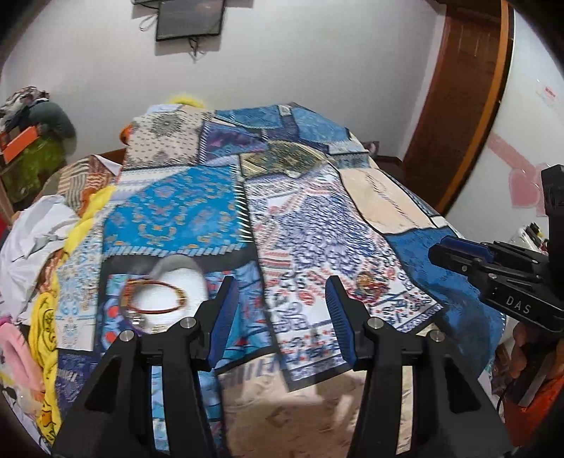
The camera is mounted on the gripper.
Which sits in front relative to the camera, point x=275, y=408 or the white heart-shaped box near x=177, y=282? point x=275, y=408
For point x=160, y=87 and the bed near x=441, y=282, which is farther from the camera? point x=160, y=87
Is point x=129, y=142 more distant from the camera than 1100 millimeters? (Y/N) N
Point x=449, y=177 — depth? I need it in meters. 1.37 meters
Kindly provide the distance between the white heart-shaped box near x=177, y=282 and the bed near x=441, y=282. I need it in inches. 12 inches
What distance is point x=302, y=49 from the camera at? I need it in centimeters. 110 centimeters
